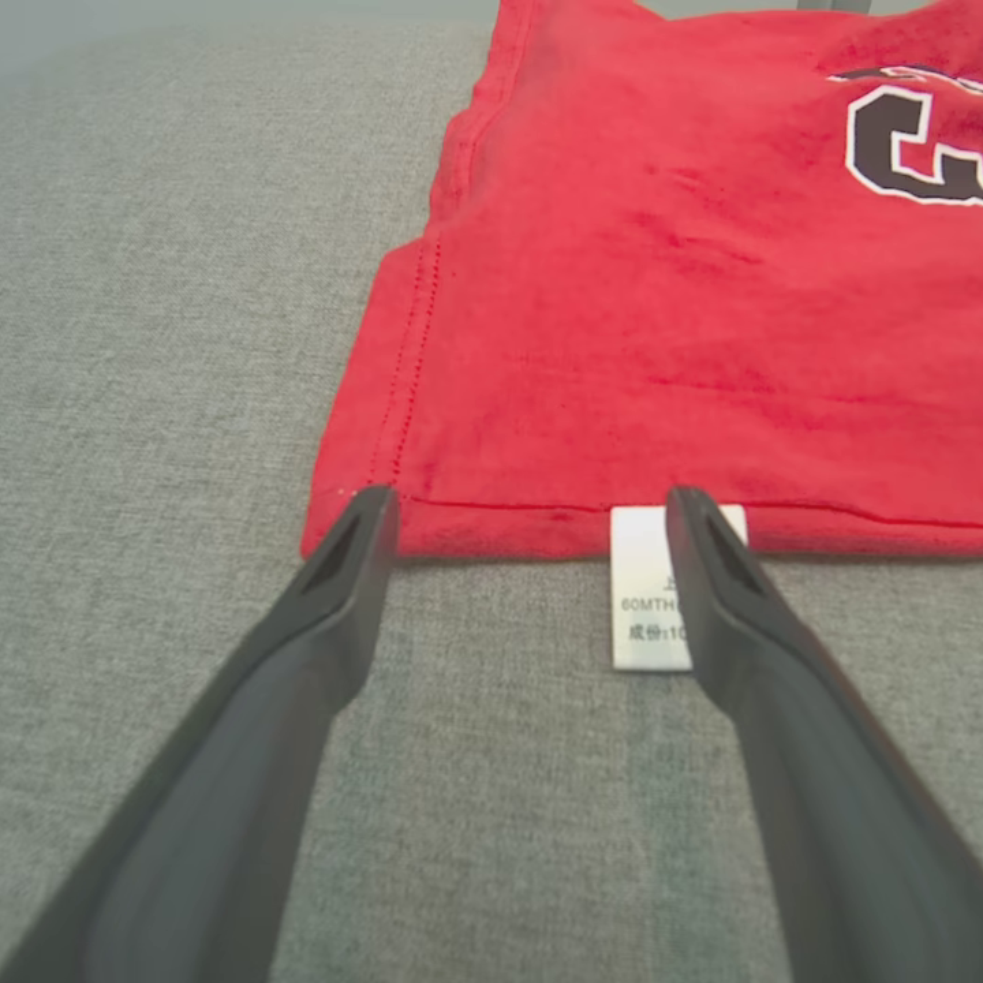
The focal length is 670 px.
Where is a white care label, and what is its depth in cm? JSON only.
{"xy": [642, 582], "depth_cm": 12.8}
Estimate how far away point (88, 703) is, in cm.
12.5
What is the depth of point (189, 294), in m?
0.189
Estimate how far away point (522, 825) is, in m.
0.114
